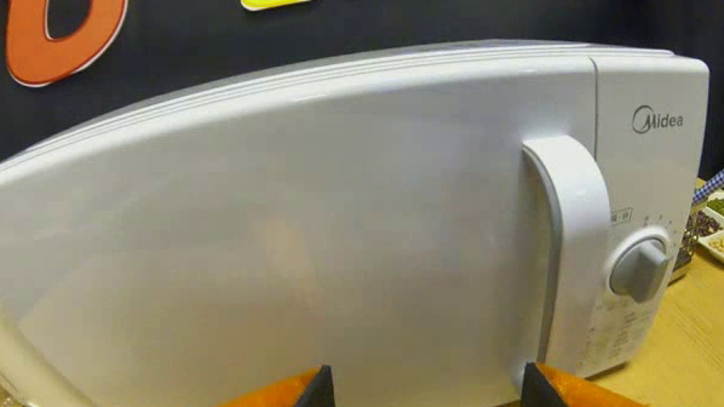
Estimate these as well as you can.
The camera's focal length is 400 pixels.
> quick q: the point at (352, 371) under 400 mm from the cam? Yes or no?
yes
> Please report the distance between the lens and the door handle @ (572, 248).
115 mm
> distance from camera to the point at (348, 301)?
149 mm
> Based on this photo, what's the distance between the door handle @ (572, 248) and the point at (170, 378)?
204 mm
> Which is further into the scene, the point at (170, 378) or the point at (628, 190)?
the point at (170, 378)
